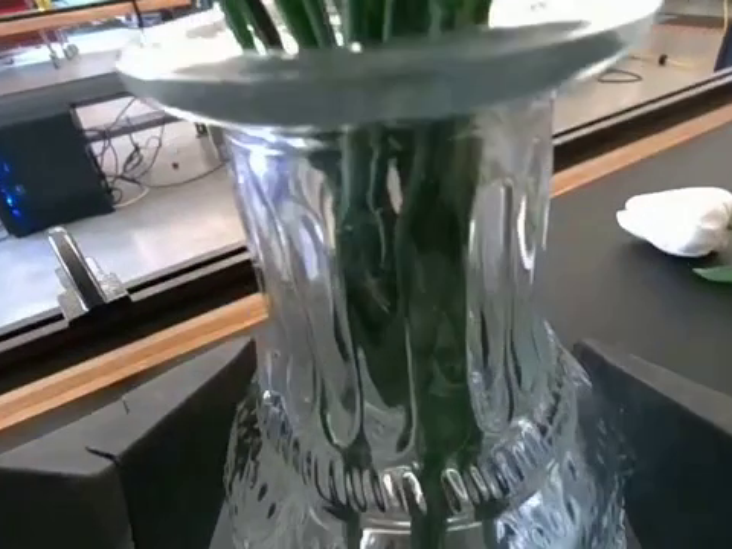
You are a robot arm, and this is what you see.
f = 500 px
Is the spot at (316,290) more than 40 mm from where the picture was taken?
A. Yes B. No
A.
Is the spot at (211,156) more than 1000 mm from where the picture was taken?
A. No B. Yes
B.
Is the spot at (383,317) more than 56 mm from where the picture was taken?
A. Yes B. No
A.
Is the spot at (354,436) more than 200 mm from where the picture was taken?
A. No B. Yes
A.
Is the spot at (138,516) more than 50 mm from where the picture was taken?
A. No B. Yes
B.
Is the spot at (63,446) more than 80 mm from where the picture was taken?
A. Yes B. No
B.
